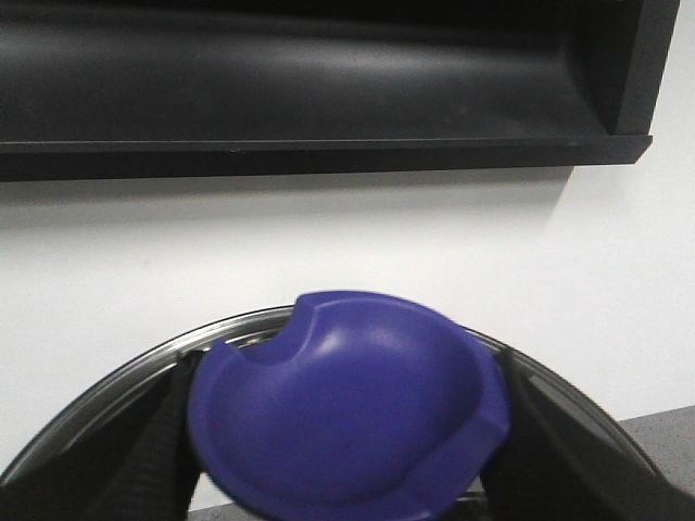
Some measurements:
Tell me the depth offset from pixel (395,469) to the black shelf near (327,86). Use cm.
About 26.5 cm
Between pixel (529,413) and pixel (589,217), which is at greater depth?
Pixel (589,217)
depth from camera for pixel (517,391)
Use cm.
About 9.5 cm
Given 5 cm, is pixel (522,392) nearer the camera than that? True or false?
False
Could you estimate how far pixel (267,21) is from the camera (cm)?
About 35.6 cm
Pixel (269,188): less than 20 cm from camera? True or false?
False
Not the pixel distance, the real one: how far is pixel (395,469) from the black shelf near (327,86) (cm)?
About 30.3 cm
